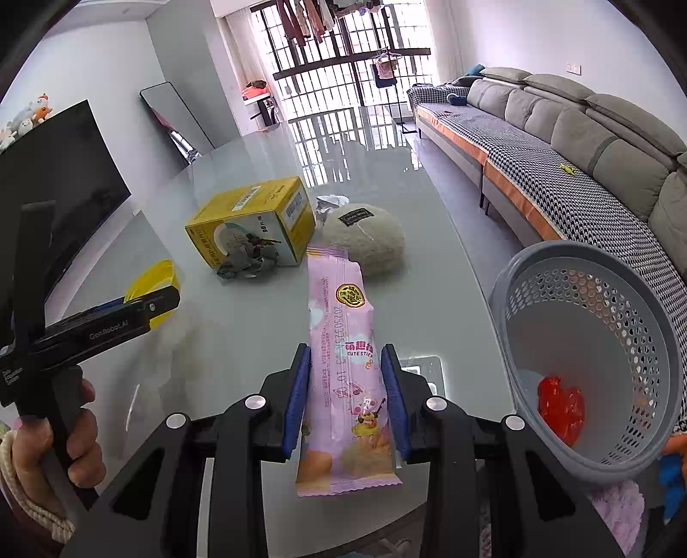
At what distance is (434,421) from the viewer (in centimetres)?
6.8

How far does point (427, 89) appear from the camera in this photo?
1.968 meters

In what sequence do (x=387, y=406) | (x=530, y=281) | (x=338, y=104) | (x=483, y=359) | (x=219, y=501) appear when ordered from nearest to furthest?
(x=219, y=501) → (x=387, y=406) → (x=483, y=359) → (x=530, y=281) → (x=338, y=104)

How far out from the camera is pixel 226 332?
209 mm

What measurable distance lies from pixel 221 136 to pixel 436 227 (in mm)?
2426

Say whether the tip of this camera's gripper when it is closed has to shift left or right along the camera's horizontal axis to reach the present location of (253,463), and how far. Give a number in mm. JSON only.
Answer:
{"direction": "left", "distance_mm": 24}

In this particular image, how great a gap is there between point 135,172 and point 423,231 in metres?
2.003

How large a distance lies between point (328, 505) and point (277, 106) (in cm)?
378.1

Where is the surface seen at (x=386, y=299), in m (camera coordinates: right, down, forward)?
(0.031, 0.005, 0.198)

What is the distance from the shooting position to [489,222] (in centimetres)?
133.8

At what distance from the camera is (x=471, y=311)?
17.4 centimetres

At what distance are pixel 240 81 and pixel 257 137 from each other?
9.538ft

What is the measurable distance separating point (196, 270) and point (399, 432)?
0.997 feet

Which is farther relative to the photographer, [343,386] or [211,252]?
[211,252]

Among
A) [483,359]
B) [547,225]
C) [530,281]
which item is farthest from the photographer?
[547,225]

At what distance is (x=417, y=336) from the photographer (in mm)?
171

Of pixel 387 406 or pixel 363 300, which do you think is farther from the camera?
pixel 363 300

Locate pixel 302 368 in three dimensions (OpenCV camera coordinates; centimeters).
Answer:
(-1.6, 2.8, 9.7)

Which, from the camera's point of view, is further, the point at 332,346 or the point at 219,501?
the point at 332,346

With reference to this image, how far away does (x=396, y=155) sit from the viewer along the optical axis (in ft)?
1.290

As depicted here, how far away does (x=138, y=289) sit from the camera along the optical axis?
20.3cm

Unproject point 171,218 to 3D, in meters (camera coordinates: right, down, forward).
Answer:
(-0.372, -0.160, 0.460)

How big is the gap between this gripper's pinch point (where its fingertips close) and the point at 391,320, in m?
0.066

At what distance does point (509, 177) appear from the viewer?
87.5 cm

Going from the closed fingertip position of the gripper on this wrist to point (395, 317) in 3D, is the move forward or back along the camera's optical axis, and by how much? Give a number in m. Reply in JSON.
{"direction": "forward", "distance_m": 0.056}

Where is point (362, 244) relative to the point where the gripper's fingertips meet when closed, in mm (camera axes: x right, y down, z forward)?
(12, -72, 60)
